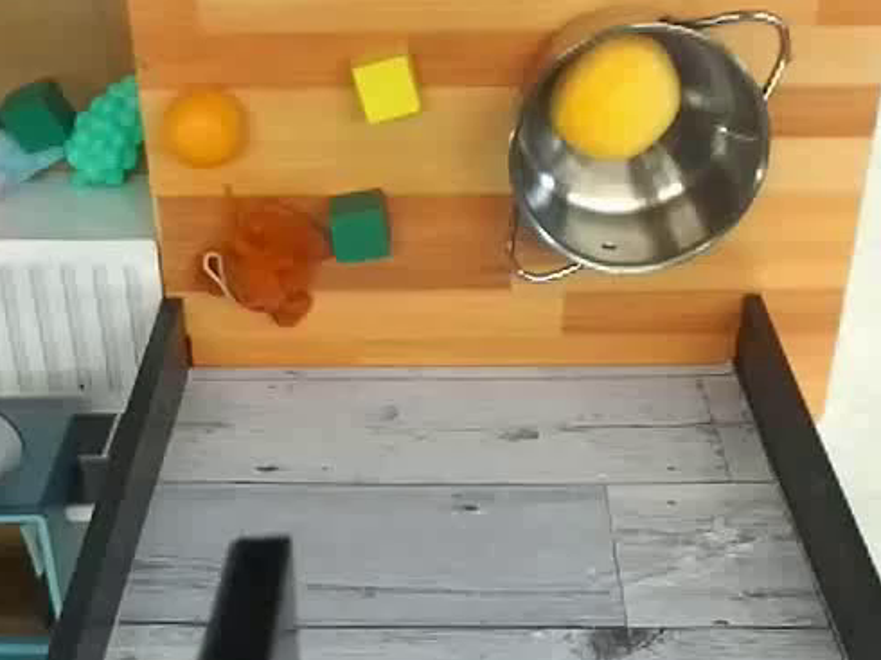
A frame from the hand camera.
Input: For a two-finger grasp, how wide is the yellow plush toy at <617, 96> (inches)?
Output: 2.6 inches
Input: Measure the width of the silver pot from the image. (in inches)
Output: 5.3 inches
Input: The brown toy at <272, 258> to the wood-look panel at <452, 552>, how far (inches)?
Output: 8.0 inches
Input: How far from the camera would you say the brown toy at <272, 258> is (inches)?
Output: 28.3 inches
